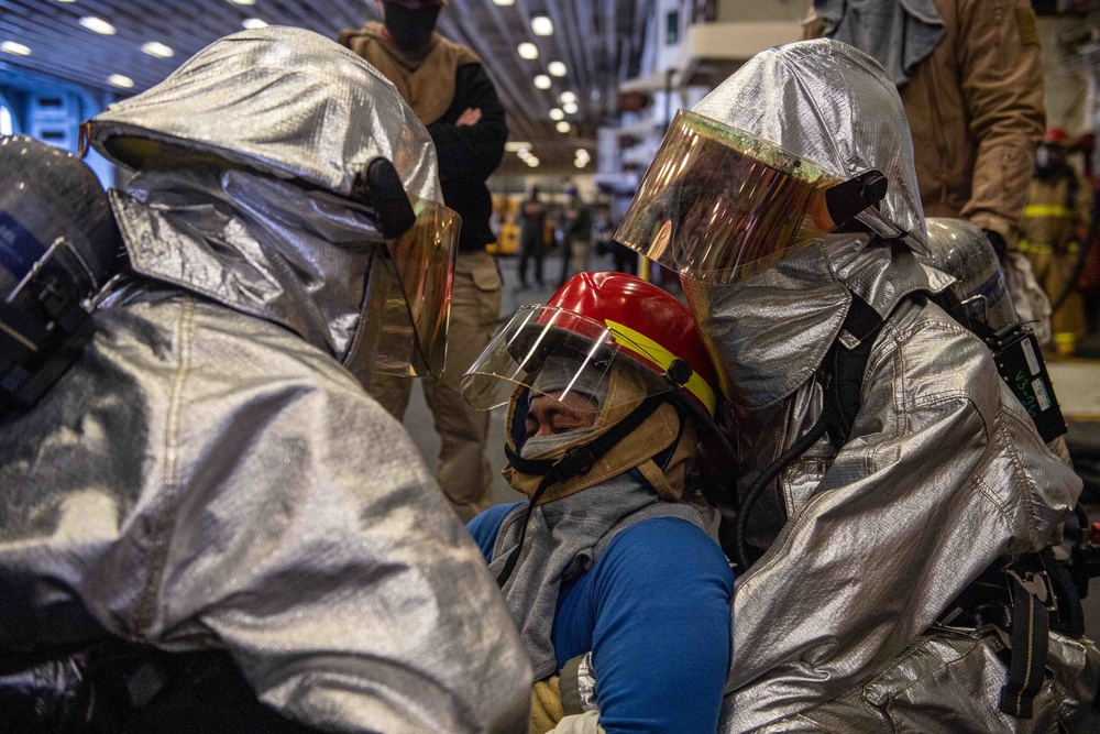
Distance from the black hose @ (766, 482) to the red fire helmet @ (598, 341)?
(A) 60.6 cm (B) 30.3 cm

B

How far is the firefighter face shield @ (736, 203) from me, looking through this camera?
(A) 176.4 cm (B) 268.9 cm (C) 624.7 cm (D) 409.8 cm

A

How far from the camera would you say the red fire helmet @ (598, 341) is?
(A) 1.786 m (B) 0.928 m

A

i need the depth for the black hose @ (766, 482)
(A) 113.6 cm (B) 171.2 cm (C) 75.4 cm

B

